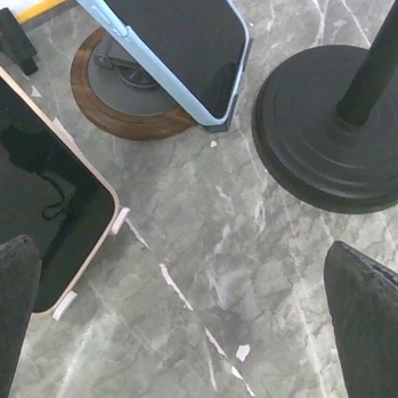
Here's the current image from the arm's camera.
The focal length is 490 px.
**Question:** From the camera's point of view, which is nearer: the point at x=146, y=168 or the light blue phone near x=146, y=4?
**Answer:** Closer: the light blue phone near x=146, y=4

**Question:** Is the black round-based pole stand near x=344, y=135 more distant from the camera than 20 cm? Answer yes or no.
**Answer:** Yes.

